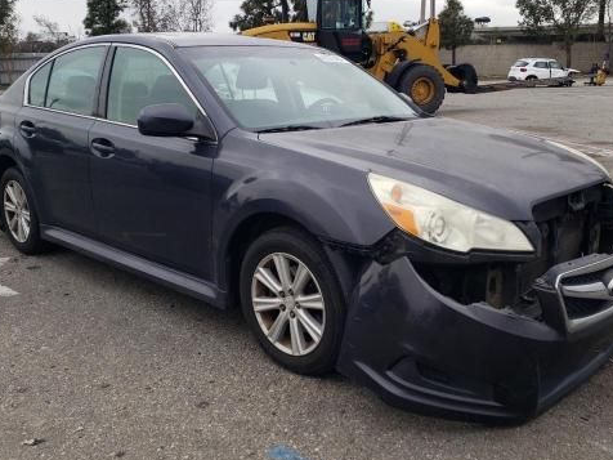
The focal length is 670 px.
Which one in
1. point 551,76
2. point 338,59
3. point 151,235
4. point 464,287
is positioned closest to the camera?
point 464,287

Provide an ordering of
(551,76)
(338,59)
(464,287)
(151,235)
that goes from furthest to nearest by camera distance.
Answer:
(551,76) → (338,59) → (151,235) → (464,287)

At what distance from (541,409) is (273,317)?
1.30 metres

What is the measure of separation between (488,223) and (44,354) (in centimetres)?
235

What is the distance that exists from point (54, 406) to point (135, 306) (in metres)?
1.18

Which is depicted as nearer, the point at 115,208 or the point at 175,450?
the point at 175,450

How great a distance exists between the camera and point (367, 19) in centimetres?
1790

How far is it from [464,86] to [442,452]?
54.7 ft

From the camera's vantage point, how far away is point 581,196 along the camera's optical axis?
298 cm

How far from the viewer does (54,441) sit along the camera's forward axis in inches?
108

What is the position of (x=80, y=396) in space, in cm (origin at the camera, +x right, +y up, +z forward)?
(-102, -75, 308)

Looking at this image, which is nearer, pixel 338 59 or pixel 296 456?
pixel 296 456

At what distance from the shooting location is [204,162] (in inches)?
134

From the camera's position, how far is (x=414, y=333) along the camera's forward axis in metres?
2.53

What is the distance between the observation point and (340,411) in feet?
9.54

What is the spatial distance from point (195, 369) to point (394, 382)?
1126mm

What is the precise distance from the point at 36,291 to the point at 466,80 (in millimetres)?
15735

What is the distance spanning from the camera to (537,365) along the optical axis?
249cm

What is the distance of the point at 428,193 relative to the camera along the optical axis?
267 centimetres

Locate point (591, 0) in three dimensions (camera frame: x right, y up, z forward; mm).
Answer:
(23027, 18504, 53022)

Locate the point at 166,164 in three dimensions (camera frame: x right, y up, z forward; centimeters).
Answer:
(-75, 35, 359)

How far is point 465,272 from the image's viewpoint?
2.59 metres
